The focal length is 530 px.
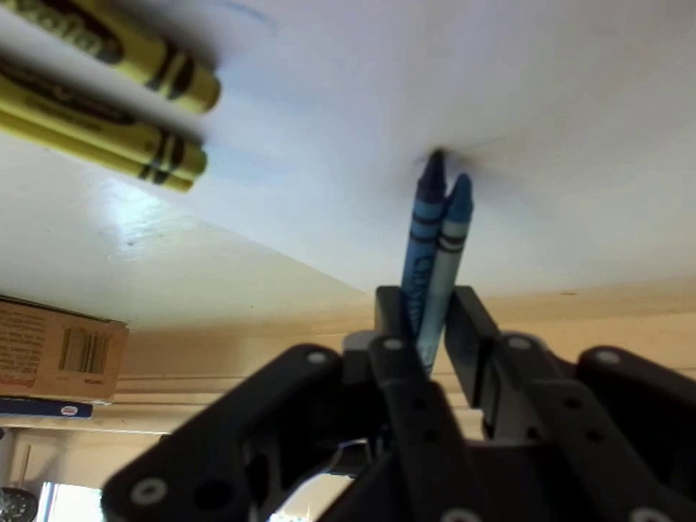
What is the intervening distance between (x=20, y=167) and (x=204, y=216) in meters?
0.05

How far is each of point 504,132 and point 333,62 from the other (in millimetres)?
45

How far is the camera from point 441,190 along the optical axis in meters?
0.13

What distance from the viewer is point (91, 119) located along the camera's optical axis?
10.8 centimetres

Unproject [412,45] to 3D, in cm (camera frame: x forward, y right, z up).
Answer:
(9.4, 1.1, 3.8)

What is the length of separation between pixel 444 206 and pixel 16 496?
0.57 metres

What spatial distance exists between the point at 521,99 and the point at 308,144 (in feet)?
0.16

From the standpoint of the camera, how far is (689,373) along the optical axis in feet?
0.90

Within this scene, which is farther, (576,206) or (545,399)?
(576,206)

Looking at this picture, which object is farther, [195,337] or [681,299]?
[195,337]

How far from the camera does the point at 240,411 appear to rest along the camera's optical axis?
0.325ft

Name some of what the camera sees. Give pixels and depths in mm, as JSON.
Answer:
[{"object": "dark-tipped blue crayon", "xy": [420, 251], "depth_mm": 142}, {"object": "paler-wrapped blue crayon", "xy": [442, 272], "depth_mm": 147}, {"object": "white paper", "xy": [619, 130], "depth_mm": 120}]

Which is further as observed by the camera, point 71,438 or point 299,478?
point 71,438

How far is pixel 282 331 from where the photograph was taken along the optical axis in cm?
36.8

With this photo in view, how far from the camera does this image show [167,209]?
0.17 metres

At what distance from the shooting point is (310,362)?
11.6cm

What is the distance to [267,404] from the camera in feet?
0.33

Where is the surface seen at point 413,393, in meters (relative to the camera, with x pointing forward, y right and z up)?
(0.100, 0.012, -0.025)
